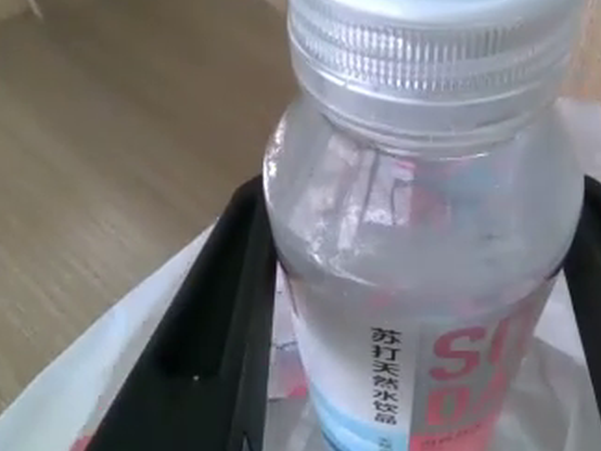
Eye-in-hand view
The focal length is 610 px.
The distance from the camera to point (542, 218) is 87 millimetres.
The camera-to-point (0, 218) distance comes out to 385 millimetres.
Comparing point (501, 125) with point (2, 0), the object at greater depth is point (2, 0).
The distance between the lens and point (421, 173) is 80 millimetres.
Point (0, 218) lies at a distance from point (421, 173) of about 362 millimetres.
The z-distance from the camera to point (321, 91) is 77 millimetres.
